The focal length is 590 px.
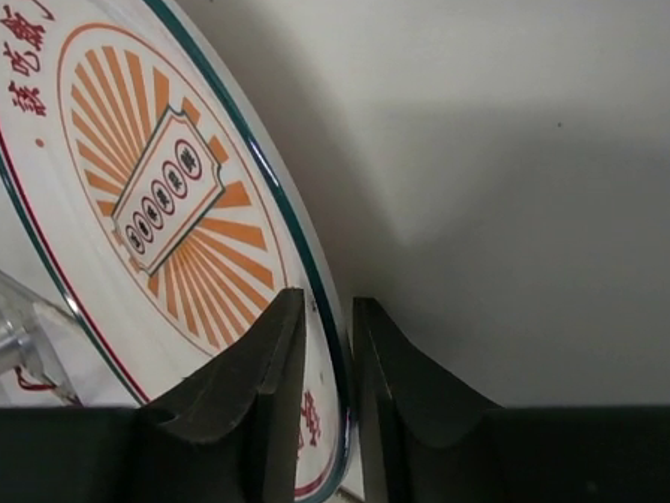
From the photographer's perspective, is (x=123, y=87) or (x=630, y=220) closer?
(x=630, y=220)

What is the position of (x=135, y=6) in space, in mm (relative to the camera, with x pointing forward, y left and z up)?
(145, 50, 62)

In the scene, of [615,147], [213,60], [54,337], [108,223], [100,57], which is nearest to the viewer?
[615,147]

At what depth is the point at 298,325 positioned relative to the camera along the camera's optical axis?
0.128 m

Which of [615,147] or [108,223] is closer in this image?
[615,147]

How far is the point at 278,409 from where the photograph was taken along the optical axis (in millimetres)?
96

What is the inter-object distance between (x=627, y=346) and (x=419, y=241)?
43 mm

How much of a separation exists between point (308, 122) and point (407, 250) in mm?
35

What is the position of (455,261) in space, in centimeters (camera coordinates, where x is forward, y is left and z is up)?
(11.7, -2.4, -0.2)

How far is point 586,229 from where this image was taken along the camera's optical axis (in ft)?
0.307

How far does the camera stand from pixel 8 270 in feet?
1.477

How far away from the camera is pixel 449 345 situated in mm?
130

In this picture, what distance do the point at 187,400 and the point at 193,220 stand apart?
105 mm

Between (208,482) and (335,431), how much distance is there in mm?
104

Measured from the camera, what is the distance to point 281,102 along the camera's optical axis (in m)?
0.130

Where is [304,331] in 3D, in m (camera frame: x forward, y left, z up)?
(0.139, 0.007, -0.019)

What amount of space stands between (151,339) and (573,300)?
0.201 metres

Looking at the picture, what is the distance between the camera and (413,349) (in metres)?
0.106

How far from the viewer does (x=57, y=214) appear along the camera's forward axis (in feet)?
0.820

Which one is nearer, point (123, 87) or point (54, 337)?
point (123, 87)

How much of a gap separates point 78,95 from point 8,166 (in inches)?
2.99

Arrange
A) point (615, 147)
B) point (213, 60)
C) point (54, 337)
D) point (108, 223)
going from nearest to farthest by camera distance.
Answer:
1. point (615, 147)
2. point (213, 60)
3. point (108, 223)
4. point (54, 337)

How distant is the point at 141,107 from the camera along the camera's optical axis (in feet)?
0.558
